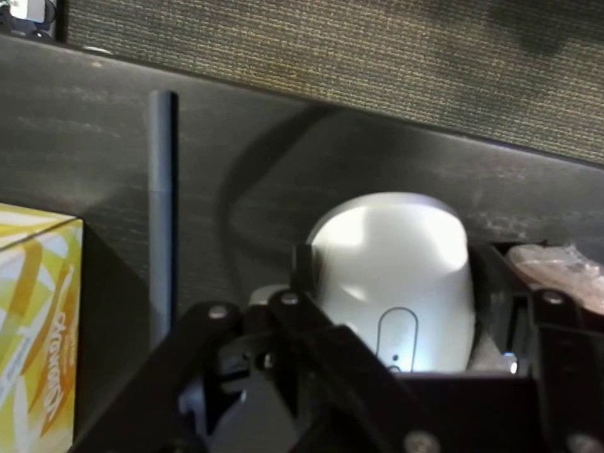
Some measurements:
Judge whether the slim grey rod seen at (x=160, y=217) lies more than 0.29 meters away from the camera. Answer yes or no.
=> No
distance from camera to the point at (x=189, y=62) (metres)? Answer in a sentence.
=> In camera coordinates, the point at (x=189, y=62) has a depth of 0.841 meters.
In three-dimensional space, how far apart are the point at (x=457, y=86) and the slim grey rod seen at (x=160, y=217) (metres)? Answer in a sentence.
=> Measured in 3D, the distance from the point at (x=457, y=86) to the slim grey rod seen at (x=160, y=217) is 0.782 meters.
Compute the depth of the point at (x=445, y=280) in camera coordinates. (Unit: metres) Tell me briefly.
=> The point at (x=445, y=280) sits 0.149 meters from the camera.
Next: depth of the point at (x=233, y=20) minus depth of the point at (x=547, y=338). (Unit: metres) Answer in a sentence.
=> Relative to the point at (x=547, y=338), the point at (x=233, y=20) is further back by 0.719 meters.
depth of the point at (x=59, y=119)
(Unit: metres) Answer in a sentence.
=> The estimated depth of the point at (x=59, y=119) from the camera is 0.173 meters.
